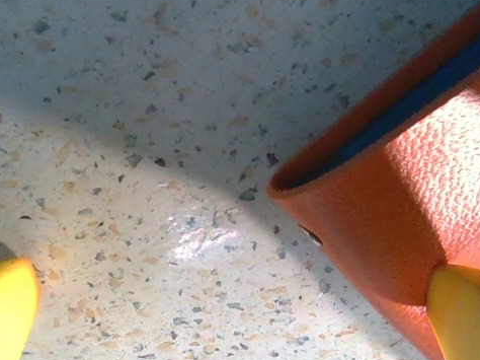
how much to move the arm left or right and up or down so it lines up with the card holder at x=448, y=169
Answer in a sentence. -> Before approaching the card holder at x=448, y=169, the arm must first move 40 mm right and 34 mm up.
